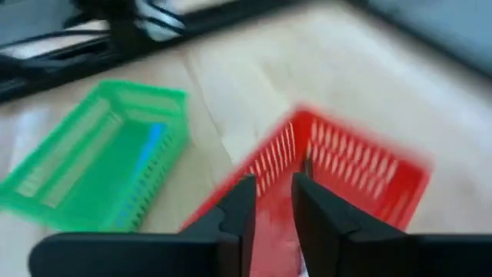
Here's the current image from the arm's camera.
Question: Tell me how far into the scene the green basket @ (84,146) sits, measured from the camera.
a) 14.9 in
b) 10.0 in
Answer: b

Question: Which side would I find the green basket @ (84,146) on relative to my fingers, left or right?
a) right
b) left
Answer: b

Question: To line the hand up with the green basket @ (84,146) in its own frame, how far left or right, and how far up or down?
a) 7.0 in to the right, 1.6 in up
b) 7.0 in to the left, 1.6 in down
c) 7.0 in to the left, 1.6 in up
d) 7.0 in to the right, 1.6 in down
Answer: b

